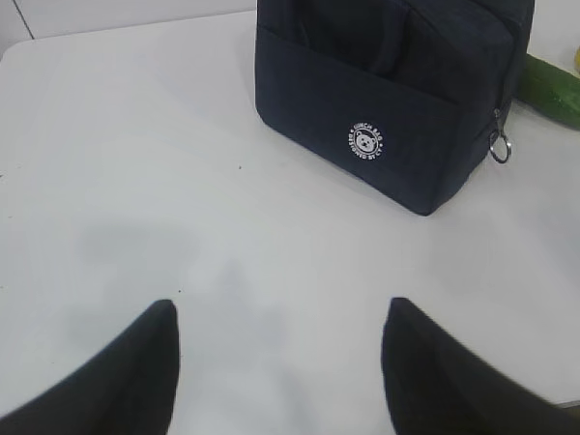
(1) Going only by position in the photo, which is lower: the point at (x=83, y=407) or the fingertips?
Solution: The point at (x=83, y=407)
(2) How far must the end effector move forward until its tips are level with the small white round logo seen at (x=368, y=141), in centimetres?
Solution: Roughly 30 centimetres
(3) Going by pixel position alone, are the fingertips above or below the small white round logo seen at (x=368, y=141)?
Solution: Below
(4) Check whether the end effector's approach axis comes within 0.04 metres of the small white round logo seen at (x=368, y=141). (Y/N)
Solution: N
